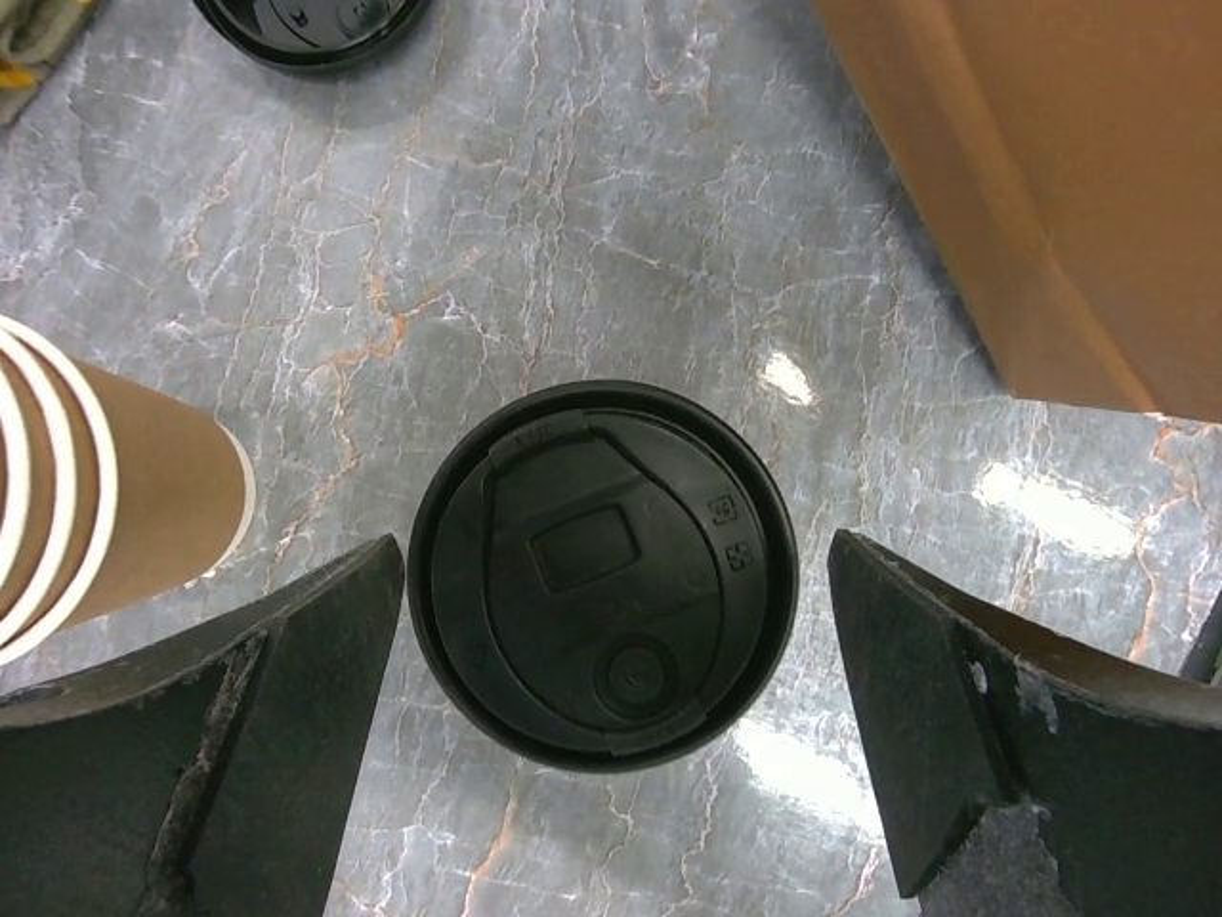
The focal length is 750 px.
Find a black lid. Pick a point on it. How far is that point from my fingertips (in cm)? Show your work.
Where the fingertips would meet: at (613, 555), depth ≈ 14.9 cm
Black lid: at (604, 558), depth ≈ 15.8 cm
Forward = object depth - fingertip depth = 15.8 - 14.9 = 0.9 cm
Right of the fingertips ≈ -0.2 cm
Down from the fingertips ≈ 0.2 cm
Total distance = √(forward² + right² + down²) = √(0.9² + (-0.2)² + 0.2²) = 0.9 cm
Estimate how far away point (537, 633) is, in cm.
15.7
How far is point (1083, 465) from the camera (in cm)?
25.7
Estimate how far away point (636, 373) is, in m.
0.26
